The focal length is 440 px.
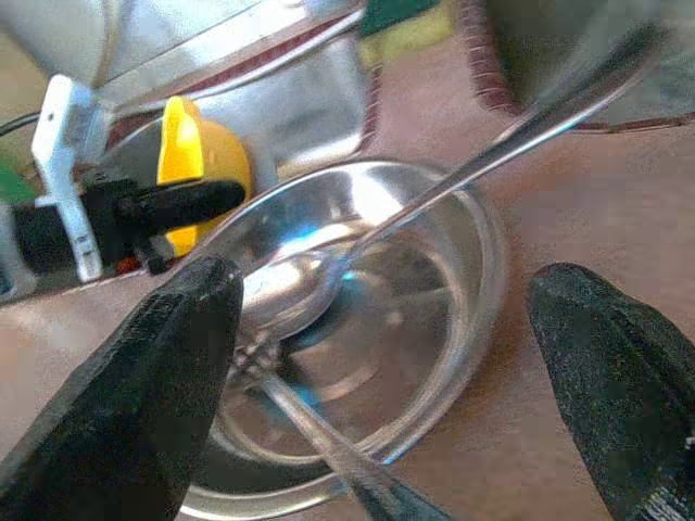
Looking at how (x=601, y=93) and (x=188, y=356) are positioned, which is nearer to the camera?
(x=188, y=356)

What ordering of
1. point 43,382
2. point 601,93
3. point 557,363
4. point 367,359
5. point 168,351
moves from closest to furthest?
point 168,351 < point 557,363 < point 601,93 < point 367,359 < point 43,382

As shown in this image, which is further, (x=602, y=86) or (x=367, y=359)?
(x=367, y=359)

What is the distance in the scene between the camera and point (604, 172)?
165 mm

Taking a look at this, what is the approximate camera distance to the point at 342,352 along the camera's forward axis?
0.165 m

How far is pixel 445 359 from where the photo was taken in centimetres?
13.2

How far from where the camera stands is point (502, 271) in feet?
0.423

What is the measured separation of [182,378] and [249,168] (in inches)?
11.50

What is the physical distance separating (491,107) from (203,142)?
0.632 feet

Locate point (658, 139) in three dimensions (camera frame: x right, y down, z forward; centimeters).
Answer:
(11.7, -4.3, 16.4)

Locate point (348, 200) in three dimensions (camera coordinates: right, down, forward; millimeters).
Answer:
(0, -25, 199)

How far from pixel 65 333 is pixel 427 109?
0.257m

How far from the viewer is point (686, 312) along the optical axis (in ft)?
0.396

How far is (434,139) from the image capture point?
0.754 feet

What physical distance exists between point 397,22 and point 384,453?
30.3 centimetres

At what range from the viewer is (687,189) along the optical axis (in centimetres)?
14.5

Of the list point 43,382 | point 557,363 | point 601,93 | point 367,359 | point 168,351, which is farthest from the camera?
point 43,382

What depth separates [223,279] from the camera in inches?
3.48

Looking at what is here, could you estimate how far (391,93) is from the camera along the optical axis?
0.290 meters

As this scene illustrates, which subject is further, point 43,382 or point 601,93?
point 43,382

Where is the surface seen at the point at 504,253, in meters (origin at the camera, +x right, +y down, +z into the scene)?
(0.047, 0.000, 0.131)

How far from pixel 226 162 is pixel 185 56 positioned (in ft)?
1.141

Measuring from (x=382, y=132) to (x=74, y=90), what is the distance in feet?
0.555
